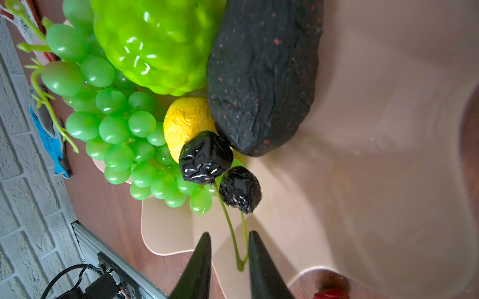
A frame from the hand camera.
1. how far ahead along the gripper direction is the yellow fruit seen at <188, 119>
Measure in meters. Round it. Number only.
0.05
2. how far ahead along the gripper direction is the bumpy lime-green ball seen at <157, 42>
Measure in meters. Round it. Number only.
0.03
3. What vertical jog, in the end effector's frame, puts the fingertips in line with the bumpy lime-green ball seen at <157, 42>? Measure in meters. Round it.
up: 0.09
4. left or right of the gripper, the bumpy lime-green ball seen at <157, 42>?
left
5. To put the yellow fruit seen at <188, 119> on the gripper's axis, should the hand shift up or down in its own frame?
up
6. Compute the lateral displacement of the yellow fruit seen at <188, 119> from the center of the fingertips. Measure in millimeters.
left: 26
